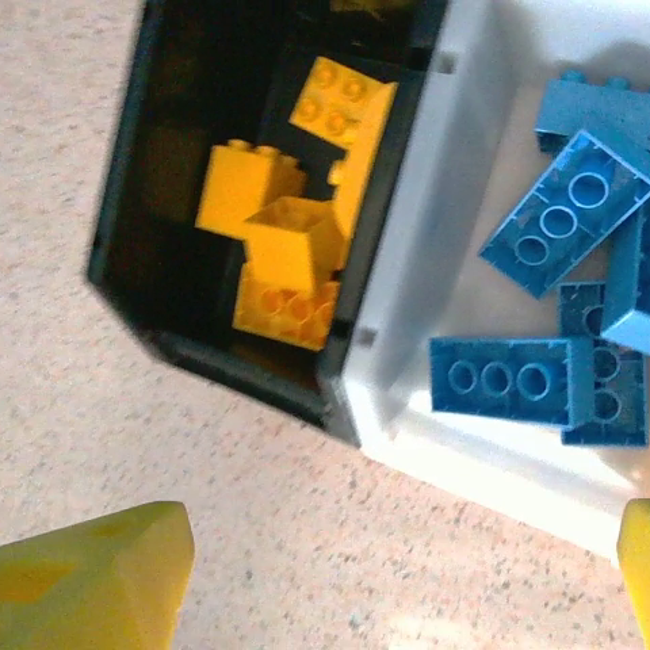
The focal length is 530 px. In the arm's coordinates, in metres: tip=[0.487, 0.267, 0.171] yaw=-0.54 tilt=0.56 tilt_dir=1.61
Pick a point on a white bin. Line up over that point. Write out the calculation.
White bin: pixel (503, 459)
Going straight down, the gripper lands at: (500, 421)
Gap right in the image: about -0.002 m
Gap up in the image: about -0.020 m
Image right, in the arm's axes = (cos(yaw), sin(yaw)) = (cos(-0.54), sin(-0.54)) = (0.858, -0.514)
Image up, in the arm's axes = (-sin(yaw), cos(yaw)) = (0.514, 0.858)
Move = gap right * image right + gap up * image up = -0.002 * (0.858, -0.514) + (-0.020) * (0.514, 0.858) = (-0.012, -0.016) m
New position = tip + move = (0.487, 0.267) + (-0.012, -0.016) = (0.475, 0.251) m
Length of the move = sqrt((-0.012)^2 + (-0.016)^2) = 0.02000 m
Lined up already (within 0.02 m)? 0.02000 >= 0.02, so no
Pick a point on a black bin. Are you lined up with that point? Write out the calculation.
Black bin: pixel (123, 203)
Going straight down, the gripper lands at: (500, 421)
Gap right in the image: about -0.142 m
Gap up in the image: about 0.087 m
Image right, in the arm's axes = (cos(yaw), sin(yaw)) = (cos(-0.54), sin(-0.54)) = (0.858, -0.514)
Image up, in the arm's axes = (-sin(yaw), cos(yaw)) = (0.514, 0.858)
Move = gap right * image right + gap up * image up = -0.142 * (0.858, -0.514) + 0.087 * (0.514, 0.858) = (-0.077, 0.148) m
New position = tip + move = (0.487, 0.267) + (-0.077, 0.148) = (0.410, 0.415) m
Length of the move = sqrt((-0.077)^2 + 0.148^2) = 0.167 m
Lined up (within 0.02 m)? 0.167 >= 0.02, so no
